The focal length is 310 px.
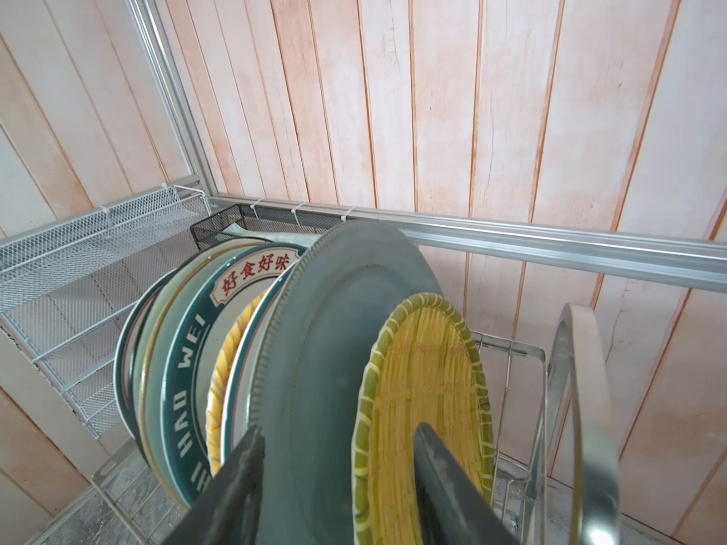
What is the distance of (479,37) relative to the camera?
32.0 cm

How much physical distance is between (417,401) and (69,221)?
0.613 metres

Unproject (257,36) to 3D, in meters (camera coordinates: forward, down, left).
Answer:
(0.448, -0.338, 0.162)

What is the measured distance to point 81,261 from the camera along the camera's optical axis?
43.4 centimetres

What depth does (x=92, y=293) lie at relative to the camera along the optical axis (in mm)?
532

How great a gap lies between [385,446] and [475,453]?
0.106 meters

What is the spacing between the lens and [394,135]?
1.355 ft

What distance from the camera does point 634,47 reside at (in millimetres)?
272

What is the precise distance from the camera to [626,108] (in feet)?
0.954

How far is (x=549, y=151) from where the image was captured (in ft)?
1.096

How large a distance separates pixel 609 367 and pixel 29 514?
98.2cm

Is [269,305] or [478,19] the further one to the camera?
[478,19]

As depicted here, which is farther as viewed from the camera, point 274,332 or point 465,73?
point 465,73

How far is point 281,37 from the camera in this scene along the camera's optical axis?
0.431 m

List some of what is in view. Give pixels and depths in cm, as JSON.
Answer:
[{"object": "grey-blue plate", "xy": [334, 330], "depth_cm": 17.7}, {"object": "yellow woven plate", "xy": [427, 377], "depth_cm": 19.5}, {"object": "teal-rim plate", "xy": [186, 377], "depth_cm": 18.2}]

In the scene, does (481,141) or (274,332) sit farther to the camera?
(481,141)

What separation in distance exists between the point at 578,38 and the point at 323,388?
351 mm

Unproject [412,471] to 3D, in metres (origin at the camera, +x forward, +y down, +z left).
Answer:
(0.162, 0.096, -0.024)
